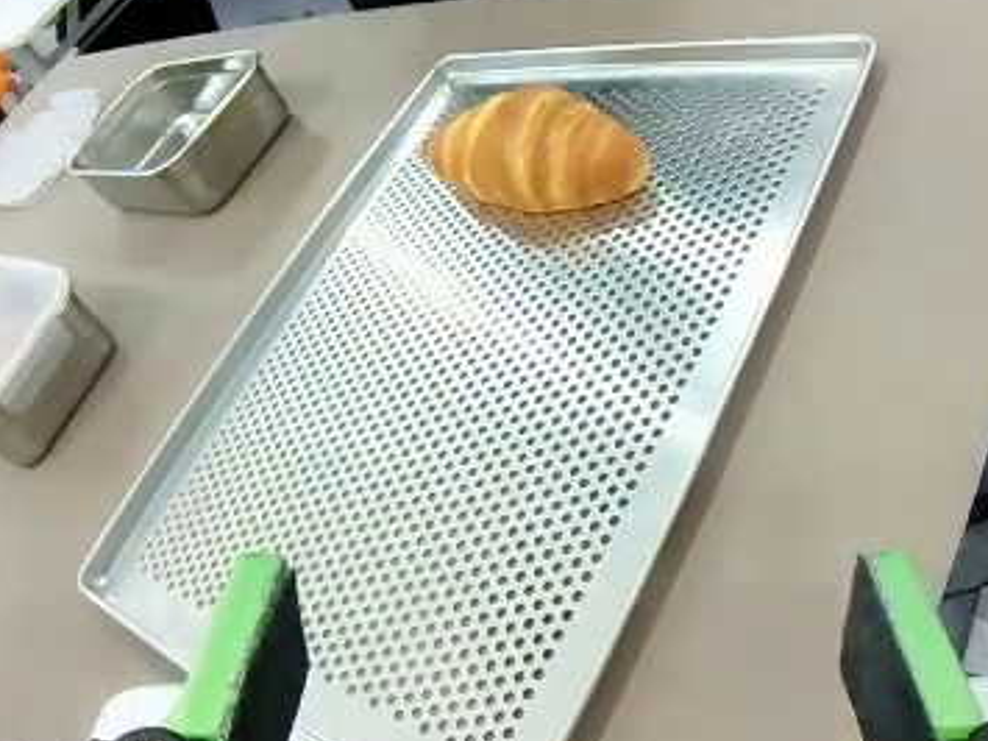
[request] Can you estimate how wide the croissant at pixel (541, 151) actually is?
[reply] ~6.6 centimeters
